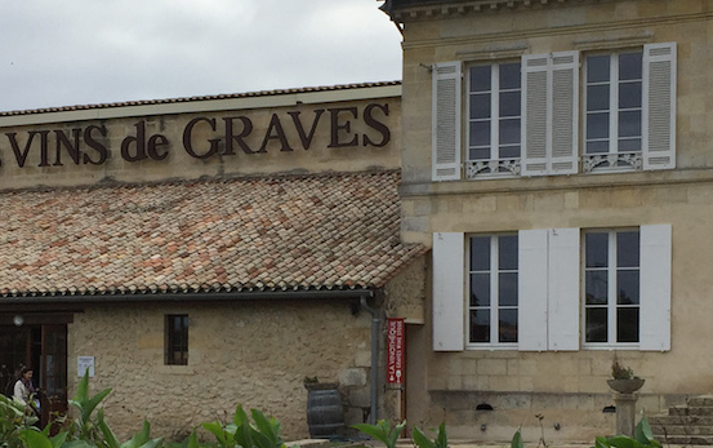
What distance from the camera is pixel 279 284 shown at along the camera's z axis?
1628 centimetres

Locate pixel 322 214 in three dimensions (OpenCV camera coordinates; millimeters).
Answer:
(-549, -141, 19599)

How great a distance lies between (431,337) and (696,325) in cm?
360

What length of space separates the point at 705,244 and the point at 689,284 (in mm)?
575

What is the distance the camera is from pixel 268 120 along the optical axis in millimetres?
22748

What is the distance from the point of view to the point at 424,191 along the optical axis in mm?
17959

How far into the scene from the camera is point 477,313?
57.8 ft

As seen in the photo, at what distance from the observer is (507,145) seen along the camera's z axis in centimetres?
1773

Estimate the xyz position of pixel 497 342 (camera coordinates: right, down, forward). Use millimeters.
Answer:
(1974, 1683, 17375)

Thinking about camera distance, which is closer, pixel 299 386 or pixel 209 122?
pixel 299 386

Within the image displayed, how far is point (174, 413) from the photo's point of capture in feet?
56.1

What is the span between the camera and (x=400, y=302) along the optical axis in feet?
55.2

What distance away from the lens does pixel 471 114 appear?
708 inches

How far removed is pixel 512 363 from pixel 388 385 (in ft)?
6.61

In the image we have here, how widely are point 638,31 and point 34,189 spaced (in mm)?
12405

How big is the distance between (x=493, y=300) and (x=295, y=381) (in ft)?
10.3

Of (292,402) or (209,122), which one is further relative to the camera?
(209,122)

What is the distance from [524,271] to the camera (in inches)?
679

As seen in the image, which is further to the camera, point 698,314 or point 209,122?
point 209,122

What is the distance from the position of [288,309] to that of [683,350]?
5.33 m

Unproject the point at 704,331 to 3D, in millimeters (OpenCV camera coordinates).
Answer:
(4606, 1432, 16556)
